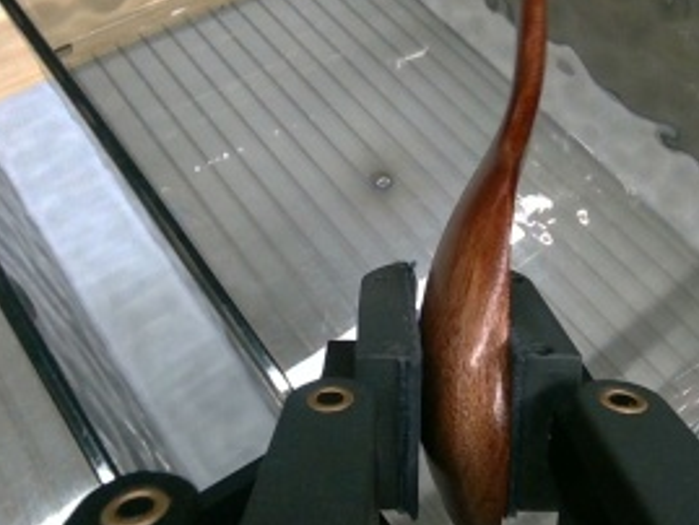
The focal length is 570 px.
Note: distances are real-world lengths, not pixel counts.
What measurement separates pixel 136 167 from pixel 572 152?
6.39 inches

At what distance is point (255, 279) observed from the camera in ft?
0.626

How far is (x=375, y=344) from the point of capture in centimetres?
8.1

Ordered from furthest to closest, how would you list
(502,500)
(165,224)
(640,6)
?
(165,224)
(640,6)
(502,500)

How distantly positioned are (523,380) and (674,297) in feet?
0.447

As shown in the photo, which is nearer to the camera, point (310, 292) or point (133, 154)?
point (310, 292)

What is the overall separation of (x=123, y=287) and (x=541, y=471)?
5.92 inches

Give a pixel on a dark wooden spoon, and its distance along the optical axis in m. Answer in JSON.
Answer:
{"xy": [476, 313], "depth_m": 0.081}

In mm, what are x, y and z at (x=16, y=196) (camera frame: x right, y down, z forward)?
(-114, -23, 202)

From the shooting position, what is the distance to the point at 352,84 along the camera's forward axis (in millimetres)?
227

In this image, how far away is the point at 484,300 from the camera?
8.2 cm

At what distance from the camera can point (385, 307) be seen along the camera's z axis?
0.299ft

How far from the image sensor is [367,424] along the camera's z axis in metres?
0.067

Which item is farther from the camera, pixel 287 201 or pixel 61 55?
pixel 61 55

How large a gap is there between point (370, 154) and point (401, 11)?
78mm

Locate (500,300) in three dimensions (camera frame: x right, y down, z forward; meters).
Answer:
(0.022, 0.006, 0.082)

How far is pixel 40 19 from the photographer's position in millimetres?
223

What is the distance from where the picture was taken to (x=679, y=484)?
54 mm
